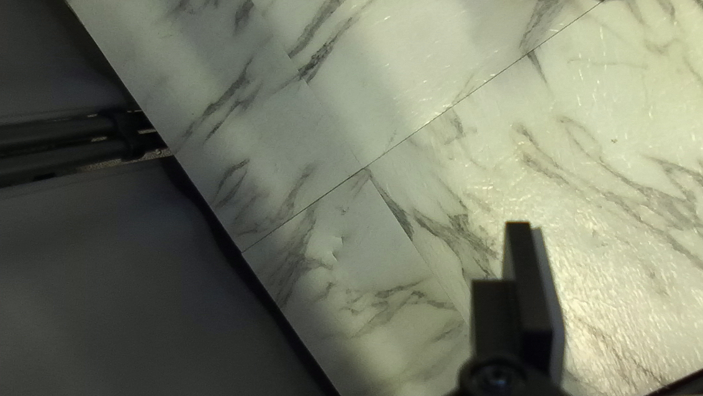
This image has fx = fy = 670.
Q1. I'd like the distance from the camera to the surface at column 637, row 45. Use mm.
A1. 514 mm

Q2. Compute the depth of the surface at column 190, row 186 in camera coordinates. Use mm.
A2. 688 mm

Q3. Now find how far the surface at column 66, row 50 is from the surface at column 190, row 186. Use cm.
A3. 16.3 cm

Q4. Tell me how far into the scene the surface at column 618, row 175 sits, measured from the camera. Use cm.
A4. 53.5 cm

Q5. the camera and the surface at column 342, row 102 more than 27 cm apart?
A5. yes

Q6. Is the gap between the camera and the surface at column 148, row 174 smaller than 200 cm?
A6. yes

